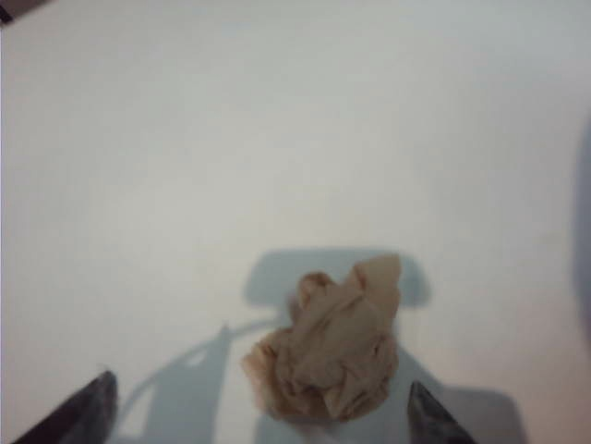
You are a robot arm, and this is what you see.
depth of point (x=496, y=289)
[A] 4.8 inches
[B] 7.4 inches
B
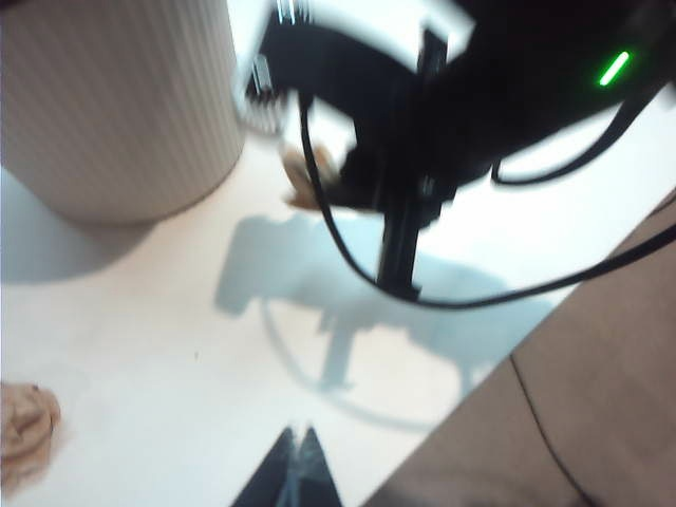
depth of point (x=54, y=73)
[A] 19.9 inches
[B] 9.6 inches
B
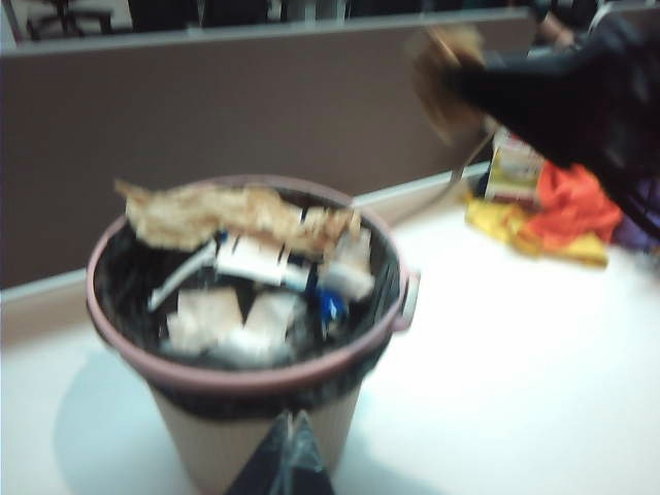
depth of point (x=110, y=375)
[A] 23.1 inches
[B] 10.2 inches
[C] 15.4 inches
A
